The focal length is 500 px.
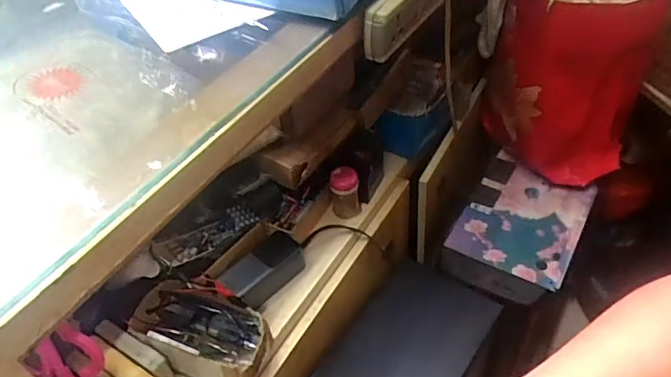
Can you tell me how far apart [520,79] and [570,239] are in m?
0.295

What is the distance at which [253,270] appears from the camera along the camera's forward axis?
0.698m

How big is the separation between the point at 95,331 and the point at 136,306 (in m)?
0.055

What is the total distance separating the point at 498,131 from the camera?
104.8 centimetres

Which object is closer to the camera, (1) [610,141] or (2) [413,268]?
(2) [413,268]

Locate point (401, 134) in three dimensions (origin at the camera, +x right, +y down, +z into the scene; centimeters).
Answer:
(12.3, -10.1, 93.5)

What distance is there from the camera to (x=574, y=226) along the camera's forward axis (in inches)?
35.76

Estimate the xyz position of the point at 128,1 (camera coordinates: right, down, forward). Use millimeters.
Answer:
(-277, -250, 670)

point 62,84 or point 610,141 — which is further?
point 610,141

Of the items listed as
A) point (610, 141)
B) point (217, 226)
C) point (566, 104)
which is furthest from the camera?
point (610, 141)

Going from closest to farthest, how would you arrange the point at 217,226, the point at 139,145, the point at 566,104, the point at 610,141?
the point at 139,145 < the point at 217,226 < the point at 566,104 < the point at 610,141

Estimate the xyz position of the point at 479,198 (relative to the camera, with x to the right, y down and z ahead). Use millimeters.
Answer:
(285, 20, 988)

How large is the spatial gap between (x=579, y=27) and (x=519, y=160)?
354 millimetres

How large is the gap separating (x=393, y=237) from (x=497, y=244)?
187mm

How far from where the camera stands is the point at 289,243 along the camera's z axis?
755mm

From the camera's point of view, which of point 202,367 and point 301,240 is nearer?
point 202,367

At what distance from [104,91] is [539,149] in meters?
0.768

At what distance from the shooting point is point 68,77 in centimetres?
62.9

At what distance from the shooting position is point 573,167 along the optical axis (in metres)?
0.965

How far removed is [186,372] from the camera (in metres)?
0.629

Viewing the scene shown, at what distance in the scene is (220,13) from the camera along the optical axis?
1.990 feet

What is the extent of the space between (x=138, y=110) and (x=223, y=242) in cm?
21.3

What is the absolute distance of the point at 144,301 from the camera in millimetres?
657
